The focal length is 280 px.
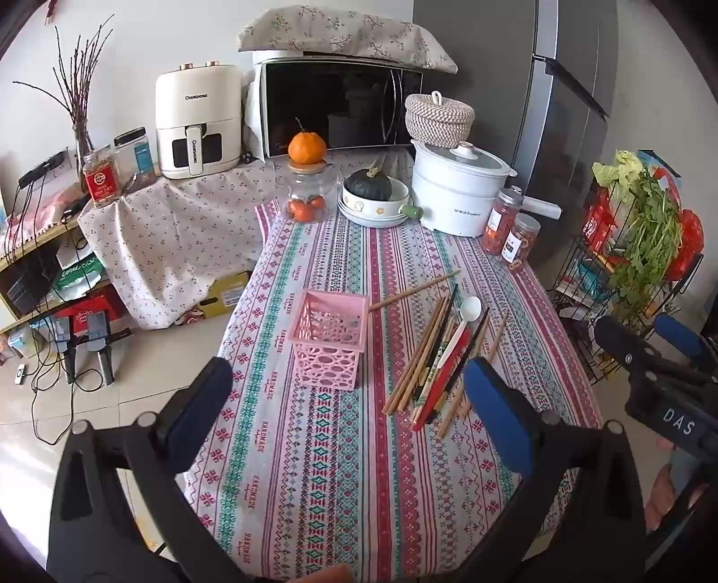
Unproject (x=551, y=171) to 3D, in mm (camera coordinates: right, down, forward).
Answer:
(654, -354, 649)

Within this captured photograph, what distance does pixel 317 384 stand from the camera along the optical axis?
32.1 cm

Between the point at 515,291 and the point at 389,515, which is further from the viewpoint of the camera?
the point at 515,291

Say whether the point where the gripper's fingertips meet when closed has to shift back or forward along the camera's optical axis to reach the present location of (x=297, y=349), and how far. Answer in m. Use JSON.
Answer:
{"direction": "forward", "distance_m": 0.147}

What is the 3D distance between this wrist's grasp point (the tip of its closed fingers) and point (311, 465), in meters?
0.208

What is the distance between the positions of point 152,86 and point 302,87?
20.11 inches

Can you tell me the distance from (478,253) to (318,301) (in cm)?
41.2

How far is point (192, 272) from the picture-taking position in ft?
2.174

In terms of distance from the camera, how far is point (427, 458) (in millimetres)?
258

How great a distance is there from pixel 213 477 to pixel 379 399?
0.722ft

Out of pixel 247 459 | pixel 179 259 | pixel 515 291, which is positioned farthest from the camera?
pixel 179 259

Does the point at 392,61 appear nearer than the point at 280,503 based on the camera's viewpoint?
No

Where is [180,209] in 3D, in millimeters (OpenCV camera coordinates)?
(-428, -189, 603)

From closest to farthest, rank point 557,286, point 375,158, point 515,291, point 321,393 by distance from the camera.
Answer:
point 321,393
point 515,291
point 557,286
point 375,158

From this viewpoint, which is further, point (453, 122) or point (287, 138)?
point (287, 138)

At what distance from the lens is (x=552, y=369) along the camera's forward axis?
1.104 ft

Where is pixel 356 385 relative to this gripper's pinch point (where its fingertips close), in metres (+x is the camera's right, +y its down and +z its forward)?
(0.013, 0.096, 0.202)

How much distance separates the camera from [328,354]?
27.2 cm

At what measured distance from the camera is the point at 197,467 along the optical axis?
0.220m

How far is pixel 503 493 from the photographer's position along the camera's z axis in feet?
0.678

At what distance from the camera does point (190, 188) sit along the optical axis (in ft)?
1.923

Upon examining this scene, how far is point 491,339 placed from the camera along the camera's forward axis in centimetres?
39.1

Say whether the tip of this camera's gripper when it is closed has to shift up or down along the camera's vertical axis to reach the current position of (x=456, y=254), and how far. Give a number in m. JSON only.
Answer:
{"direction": "up", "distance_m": 0.094}

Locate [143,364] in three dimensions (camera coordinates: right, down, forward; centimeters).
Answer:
(-59.7, 24.4, 62.6)

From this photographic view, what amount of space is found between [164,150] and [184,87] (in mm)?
171

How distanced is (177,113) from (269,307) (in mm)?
514

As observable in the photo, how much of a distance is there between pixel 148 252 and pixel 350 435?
0.663m
